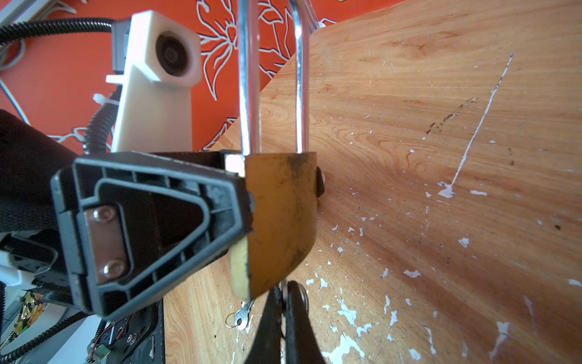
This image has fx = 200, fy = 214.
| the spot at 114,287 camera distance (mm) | 79 |
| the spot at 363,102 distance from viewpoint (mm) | 325 |
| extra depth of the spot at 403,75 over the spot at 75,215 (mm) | 216 |
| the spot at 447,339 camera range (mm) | 136 |
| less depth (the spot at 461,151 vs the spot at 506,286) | spot at 506,286 |
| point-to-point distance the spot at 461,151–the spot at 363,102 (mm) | 162 |
